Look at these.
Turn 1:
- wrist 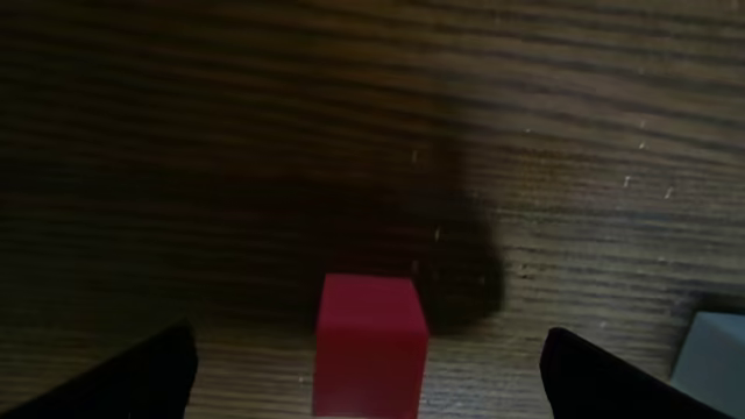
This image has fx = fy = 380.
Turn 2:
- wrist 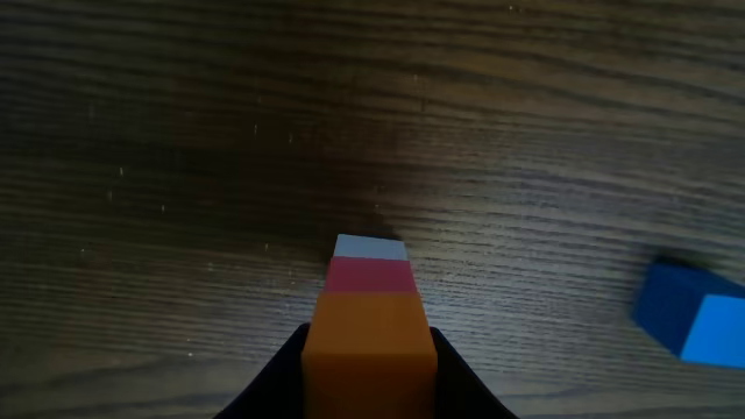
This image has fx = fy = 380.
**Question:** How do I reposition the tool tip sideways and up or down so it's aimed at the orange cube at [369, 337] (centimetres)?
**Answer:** right by 0.2 cm and up by 1.8 cm

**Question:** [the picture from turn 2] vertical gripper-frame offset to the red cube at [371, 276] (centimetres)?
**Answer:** up by 1.1 cm

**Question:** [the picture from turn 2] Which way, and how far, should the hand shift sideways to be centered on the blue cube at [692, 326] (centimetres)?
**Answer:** right by 11.1 cm

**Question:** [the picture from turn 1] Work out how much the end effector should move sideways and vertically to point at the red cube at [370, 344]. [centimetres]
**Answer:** right by 0.2 cm and up by 1.0 cm

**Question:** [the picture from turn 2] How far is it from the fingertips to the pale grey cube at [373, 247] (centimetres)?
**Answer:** 4.7 cm

